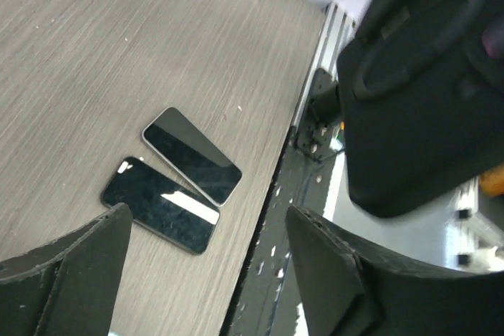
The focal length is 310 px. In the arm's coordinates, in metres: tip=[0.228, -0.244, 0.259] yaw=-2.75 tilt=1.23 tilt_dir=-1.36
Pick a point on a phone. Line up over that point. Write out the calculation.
Phone: pixel (172, 211)
Where the gripper would land: (119, 246)
Offset right in the picture ~ 0.061 m
Offset up in the picture ~ 0.045 m
Picture right, in the arm's axes = (cos(yaw), sin(yaw)) = (cos(-2.75), sin(-2.75)) = (-0.924, -0.382)
Picture up, in the arm's axes = (-sin(yaw), cos(yaw)) = (0.382, -0.924)
Move = offset right * picture right + offset up * picture up = 0.061 * (-0.924, -0.382) + 0.045 * (0.382, -0.924) = (-0.039, -0.065) m
Target = tip + move = (0.228, -0.244) + (-0.039, -0.065) = (0.189, -0.309) m
Distance to move = sqrt((-0.039)**2 + (-0.065)**2) = 0.076 m
Already lined up (within 0.02 m)? 0.076 >= 0.02, so no
